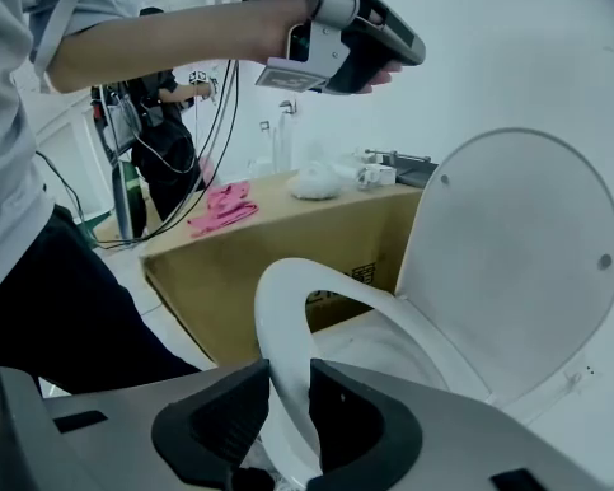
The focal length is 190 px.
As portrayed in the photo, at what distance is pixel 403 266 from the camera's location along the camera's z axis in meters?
0.430

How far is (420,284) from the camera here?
394 mm

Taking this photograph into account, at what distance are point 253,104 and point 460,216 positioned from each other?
3.092m

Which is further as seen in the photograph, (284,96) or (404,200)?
(284,96)

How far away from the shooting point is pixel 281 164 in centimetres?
122.1

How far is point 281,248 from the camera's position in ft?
1.318

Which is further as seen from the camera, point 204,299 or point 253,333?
point 253,333

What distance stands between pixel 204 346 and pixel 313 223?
0.455m

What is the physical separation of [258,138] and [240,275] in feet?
9.201

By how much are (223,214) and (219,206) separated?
0.208ft

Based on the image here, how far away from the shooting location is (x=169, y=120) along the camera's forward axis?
62.7cm

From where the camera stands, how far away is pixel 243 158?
8.985ft

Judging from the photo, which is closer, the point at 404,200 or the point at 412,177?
the point at 404,200

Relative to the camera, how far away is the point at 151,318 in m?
0.958

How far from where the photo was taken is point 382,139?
0.701m

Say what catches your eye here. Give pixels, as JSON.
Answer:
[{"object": "toilet seat", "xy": [280, 300]}]

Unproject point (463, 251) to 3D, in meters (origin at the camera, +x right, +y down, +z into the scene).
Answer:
(0.275, 0.004, 0.295)

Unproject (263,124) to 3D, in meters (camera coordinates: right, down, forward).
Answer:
(-0.530, -1.606, 2.301)
